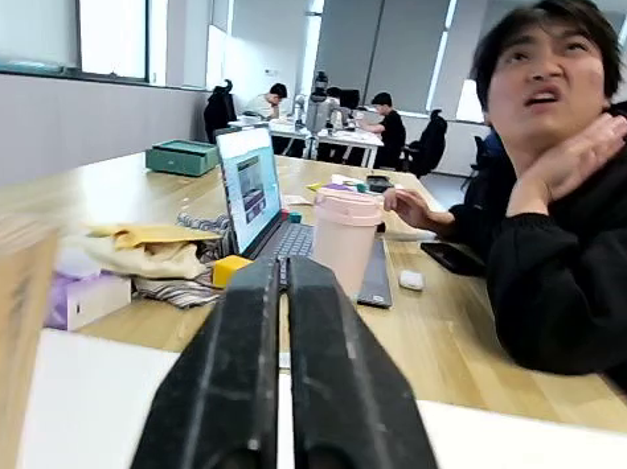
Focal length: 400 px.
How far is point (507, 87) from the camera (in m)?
0.671
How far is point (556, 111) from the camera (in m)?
0.637
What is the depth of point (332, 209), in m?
0.507
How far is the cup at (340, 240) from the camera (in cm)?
53.6
